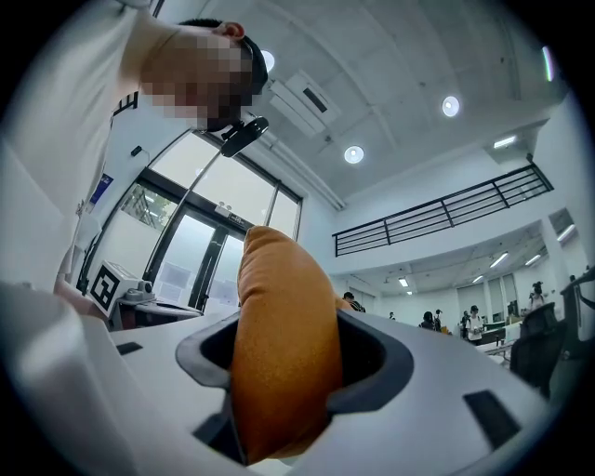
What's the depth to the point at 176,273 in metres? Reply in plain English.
Close to 1.67 metres.
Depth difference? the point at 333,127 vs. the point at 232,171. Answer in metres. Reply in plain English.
By about 0.57 metres.
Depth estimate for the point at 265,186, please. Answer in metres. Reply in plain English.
Depth: 3.35 metres.
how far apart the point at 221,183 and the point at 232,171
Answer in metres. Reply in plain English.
That's roughly 0.47 metres.
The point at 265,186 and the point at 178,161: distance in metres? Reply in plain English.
That's roughly 1.99 metres.
